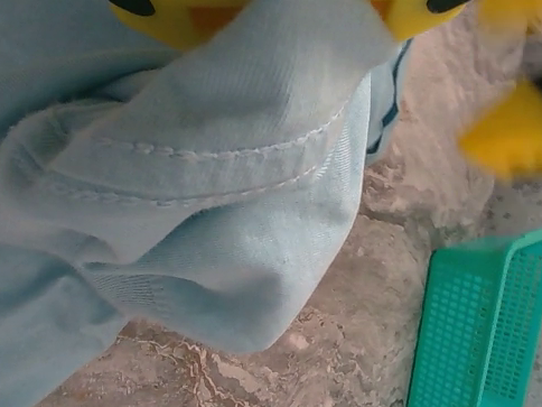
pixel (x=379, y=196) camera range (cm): 45.4
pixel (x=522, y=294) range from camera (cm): 67.0
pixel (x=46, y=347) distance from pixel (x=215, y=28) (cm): 21.1
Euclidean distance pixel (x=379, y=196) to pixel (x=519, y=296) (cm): 39.4
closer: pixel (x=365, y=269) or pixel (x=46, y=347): pixel (x=46, y=347)
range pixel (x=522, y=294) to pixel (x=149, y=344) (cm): 61.8
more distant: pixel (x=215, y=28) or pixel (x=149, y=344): pixel (x=149, y=344)
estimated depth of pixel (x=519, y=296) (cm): 67.3
